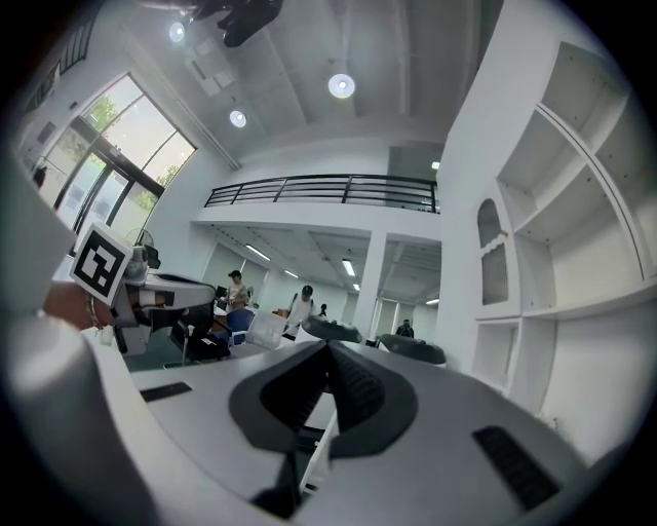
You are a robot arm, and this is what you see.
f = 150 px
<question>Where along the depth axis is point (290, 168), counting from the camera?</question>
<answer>3.55 metres.</answer>
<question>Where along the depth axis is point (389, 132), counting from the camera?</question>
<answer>2.94 metres.</answer>
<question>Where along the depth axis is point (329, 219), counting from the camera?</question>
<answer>2.34 metres.</answer>
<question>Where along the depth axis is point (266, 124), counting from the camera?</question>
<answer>3.40 metres.</answer>
